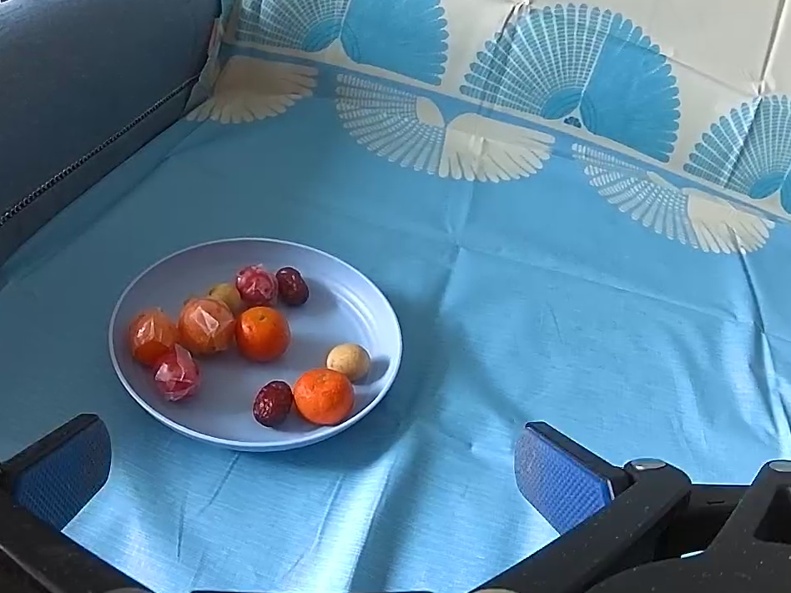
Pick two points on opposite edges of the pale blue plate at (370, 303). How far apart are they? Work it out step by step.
True span ≈ 19.2 cm
Edge pixels: (109, 344), (402, 344)
Span in pixels = 402 − 109 = 293 px
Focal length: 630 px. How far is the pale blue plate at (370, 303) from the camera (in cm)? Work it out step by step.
Depth = focal length × true span / span in pixels = 630 × 19.2 / 293 = 41.3 cm
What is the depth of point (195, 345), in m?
0.396
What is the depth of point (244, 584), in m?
0.295
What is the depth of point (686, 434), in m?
0.383
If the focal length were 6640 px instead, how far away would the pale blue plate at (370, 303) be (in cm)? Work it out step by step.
Depth = focal length × true span / span in pixels = 6640 × 19.2 / 293 = 435.1 cm
